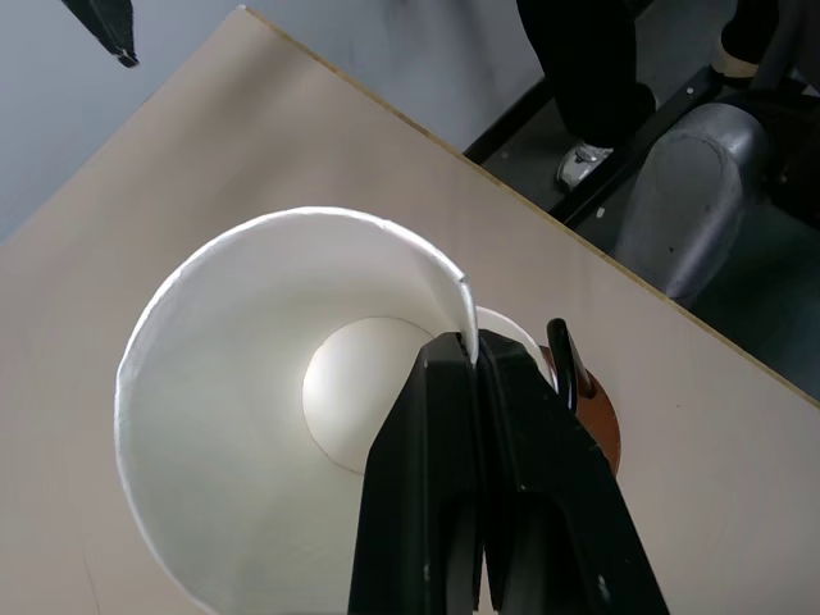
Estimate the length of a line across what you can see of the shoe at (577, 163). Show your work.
Physical size ≈ 9.4 cm
Edge pixels: (558, 183), (595, 146)
Size in pixels = √((595 - 558)² + (183 - 146)²) = 52 px
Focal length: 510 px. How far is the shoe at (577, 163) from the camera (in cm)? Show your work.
Distance = focal length · physical size / size in pixels = 510 · 9.4 / 52 = 92.2 cm
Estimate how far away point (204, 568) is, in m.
0.089
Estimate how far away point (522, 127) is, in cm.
111.8
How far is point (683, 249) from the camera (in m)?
0.452
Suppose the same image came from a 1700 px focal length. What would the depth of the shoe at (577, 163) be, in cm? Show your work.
Distance = focal length · physical size / size in pixels = 1700 · 9.4 / 52 = 307.3 cm
